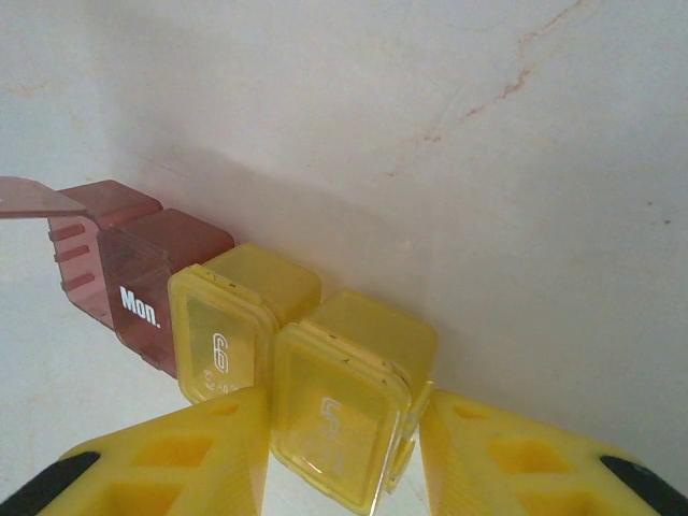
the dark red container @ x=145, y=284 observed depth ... 4.0 inches.
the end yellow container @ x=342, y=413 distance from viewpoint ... 3.1 inches.
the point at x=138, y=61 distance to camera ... 5.2 inches.
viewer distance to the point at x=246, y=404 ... 3.2 inches.
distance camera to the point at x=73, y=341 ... 6.7 inches.
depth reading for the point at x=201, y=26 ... 4.6 inches.
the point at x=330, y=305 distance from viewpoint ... 3.5 inches.
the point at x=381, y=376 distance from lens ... 2.9 inches.
